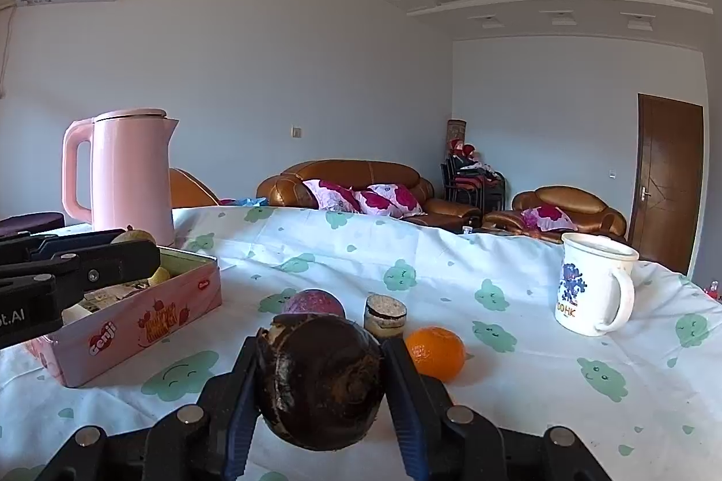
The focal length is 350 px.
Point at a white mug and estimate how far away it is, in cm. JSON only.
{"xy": [597, 265], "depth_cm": 27.5}
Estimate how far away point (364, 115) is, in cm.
348.8
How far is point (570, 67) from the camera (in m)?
2.990
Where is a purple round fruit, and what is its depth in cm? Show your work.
Position in the image: (309, 301)
Opposite edges: (288, 300), (341, 304)
Apparent size = √((341 - 288)² + (304 - 300)²) = 53 px
Actual size ≈ 4.2 cm
Depth = focal length · actual size / apparent size = 350 · 4.2 / 53 = 27.7 cm
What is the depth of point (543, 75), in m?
3.288
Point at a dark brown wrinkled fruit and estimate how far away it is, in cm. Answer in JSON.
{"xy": [318, 363], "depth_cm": 9.4}
